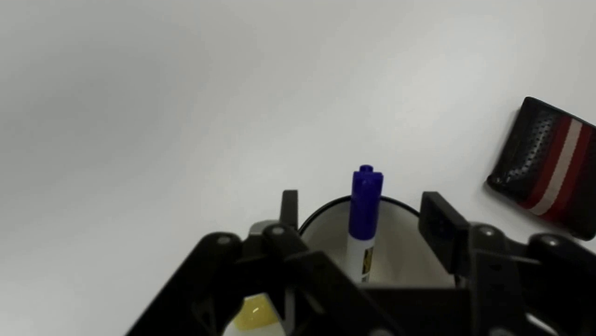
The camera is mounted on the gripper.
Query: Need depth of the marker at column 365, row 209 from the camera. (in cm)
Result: 16.8 centimetres
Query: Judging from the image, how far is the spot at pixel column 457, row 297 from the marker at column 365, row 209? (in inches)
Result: 3.1 inches
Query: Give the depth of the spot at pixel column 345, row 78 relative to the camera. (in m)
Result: 0.324 metres
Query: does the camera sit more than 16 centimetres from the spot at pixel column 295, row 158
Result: yep
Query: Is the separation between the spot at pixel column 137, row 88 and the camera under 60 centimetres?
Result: yep
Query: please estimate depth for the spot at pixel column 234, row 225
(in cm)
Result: 26.8 centimetres
